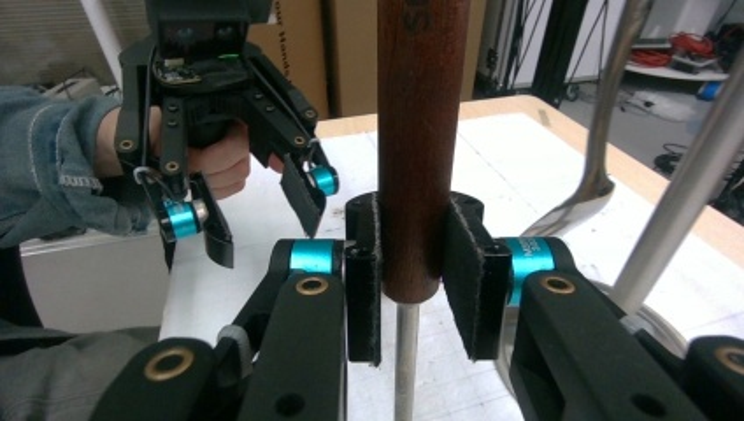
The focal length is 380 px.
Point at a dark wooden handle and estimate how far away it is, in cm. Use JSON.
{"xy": [422, 25], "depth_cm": 7.3}
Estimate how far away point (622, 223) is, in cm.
39.6
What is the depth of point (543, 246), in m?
0.079
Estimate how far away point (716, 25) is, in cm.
257.0
